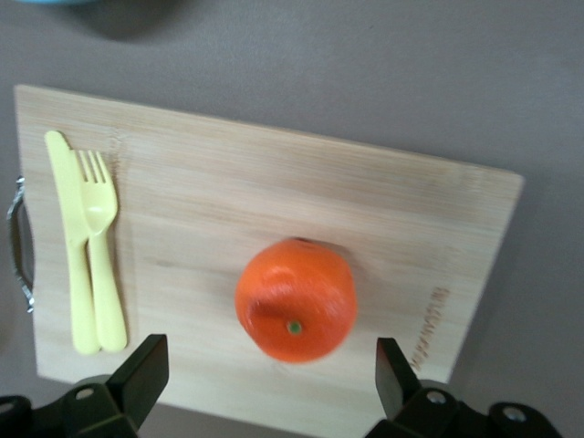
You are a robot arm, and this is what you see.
- distance from the wooden board at (274, 202) to the spot at pixel (120, 48)? [cm] Use a full sentence.
- A straight line from the wooden board at (274, 202) to the spot at pixel (120, 48) would be 14.0 centimetres long.
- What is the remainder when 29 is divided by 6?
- The remainder is 5.
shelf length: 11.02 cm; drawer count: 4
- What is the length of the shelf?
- 11.02 cm
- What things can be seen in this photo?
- A wooden board with a metal handle, an orange fruit, a yellow knife and fork, part of a blue object, and two black gripper fingers.
- Relative to the camera, is the spot at pixel (207, 184) farther off than the spot at pixel (266, 390)? Yes or no?
- no
- I'd like the distance from the camera to the spot at pixel (343, 131). [cm] Use a full sentence.
- Seen from the camera, the spot at pixel (343, 131) lies at a depth of 23.1 centimetres.
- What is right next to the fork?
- A yellow knife
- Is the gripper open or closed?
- Open
